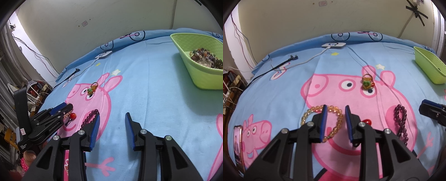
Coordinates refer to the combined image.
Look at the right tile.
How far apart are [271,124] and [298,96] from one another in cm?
8.3

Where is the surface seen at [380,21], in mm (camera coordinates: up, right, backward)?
(306, 205, -261)

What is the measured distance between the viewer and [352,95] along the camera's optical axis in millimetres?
151

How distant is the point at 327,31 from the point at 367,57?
22.3cm

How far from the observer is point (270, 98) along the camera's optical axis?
0.17 m

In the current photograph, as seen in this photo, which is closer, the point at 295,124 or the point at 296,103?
the point at 295,124

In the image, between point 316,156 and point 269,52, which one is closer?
point 316,156

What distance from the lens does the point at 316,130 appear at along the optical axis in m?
0.07

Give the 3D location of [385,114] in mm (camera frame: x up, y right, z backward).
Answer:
(-41, 79, -116)

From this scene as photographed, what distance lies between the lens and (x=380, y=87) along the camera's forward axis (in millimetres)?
153

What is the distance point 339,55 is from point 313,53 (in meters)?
0.11

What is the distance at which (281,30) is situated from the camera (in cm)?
28.7

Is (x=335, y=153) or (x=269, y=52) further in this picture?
(x=269, y=52)

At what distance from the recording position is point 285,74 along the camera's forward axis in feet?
0.76

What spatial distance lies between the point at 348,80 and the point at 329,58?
117 millimetres

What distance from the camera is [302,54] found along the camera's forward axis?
31.6 centimetres

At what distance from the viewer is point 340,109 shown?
135mm
